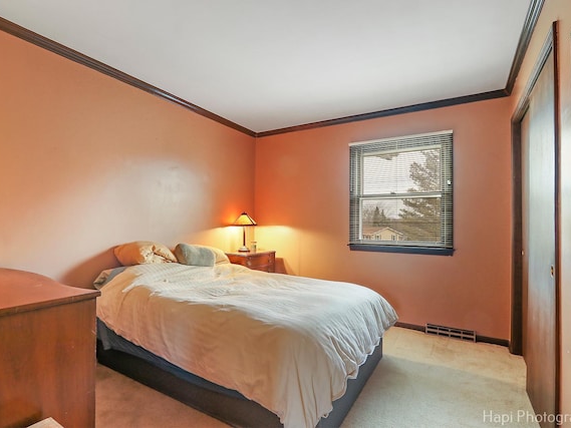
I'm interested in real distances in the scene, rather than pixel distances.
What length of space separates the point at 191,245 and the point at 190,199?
1.89 feet

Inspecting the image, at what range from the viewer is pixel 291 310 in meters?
1.85

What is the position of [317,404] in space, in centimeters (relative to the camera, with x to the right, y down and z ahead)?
(15, 91, 144)

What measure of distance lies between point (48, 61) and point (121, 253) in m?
1.63

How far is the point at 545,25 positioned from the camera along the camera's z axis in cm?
175

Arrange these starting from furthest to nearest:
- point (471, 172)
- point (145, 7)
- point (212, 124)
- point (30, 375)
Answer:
point (212, 124), point (471, 172), point (145, 7), point (30, 375)

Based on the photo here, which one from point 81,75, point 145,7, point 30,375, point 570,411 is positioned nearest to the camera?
point 30,375

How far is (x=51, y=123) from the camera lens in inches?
93.5

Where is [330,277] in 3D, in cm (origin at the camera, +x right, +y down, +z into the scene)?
(59, 82, 391)

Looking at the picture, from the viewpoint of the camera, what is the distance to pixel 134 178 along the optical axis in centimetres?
298

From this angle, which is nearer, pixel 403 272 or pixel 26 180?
pixel 26 180

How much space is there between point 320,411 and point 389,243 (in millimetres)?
2469

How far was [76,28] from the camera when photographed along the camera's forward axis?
216cm

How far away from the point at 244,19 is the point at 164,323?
2.08m

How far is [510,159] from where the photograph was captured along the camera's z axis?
2.98 meters

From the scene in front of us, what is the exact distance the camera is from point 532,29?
2036 millimetres

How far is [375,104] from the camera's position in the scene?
11.4ft

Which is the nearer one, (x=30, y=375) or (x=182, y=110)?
(x=30, y=375)

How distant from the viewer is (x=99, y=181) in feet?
8.83

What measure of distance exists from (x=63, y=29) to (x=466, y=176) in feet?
12.4

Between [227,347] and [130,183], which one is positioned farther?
[130,183]

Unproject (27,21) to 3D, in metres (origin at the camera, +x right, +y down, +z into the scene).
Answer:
(-1.80, -1.35, 2.10)

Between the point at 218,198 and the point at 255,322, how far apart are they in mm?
2530
